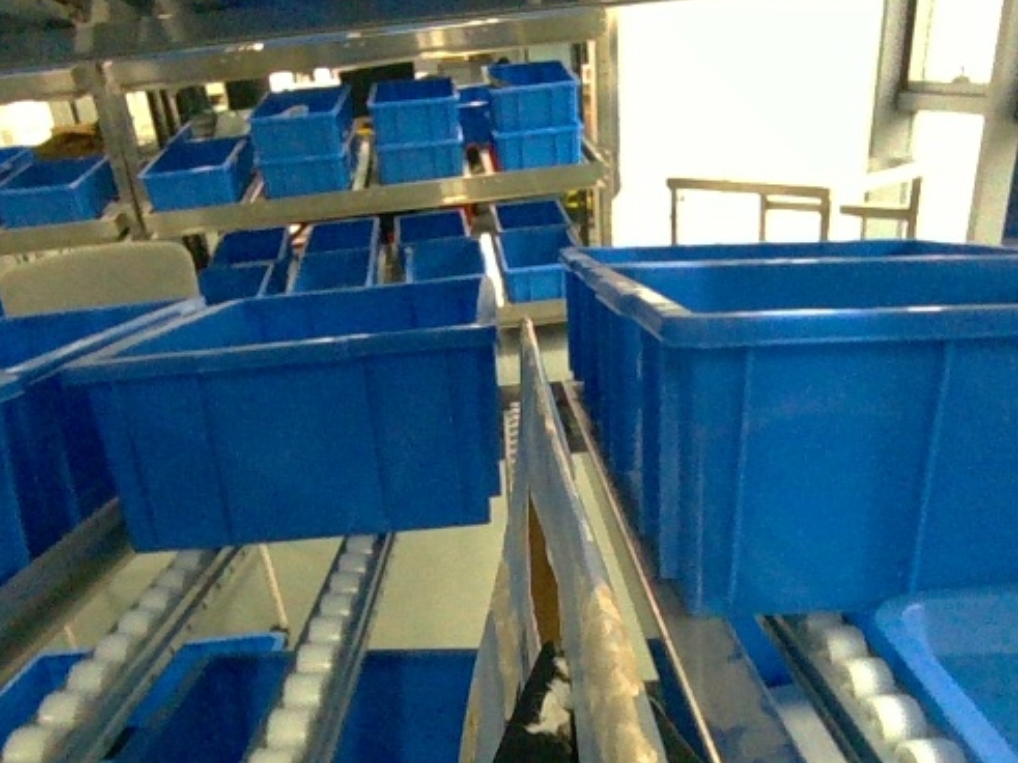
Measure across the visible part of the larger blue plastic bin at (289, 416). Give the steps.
Physical size ≈ 31.3 cm
Edge pixels: (103, 433), (495, 399)
Apparent size = √((495 − 103)² + (433 − 399)²) = 393 px
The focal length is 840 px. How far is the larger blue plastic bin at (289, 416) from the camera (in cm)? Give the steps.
Distance = focal length × physical size ÷ apparent size = 840 × 31.3 ÷ 393 = 66.9 cm
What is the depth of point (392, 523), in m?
0.705
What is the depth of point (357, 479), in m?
0.685
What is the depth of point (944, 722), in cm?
37.5
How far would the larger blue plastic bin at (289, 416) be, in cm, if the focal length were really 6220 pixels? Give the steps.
Distance = focal length × physical size ÷ apparent size = 6220 × 31.3 ÷ 393 = 495.4 cm
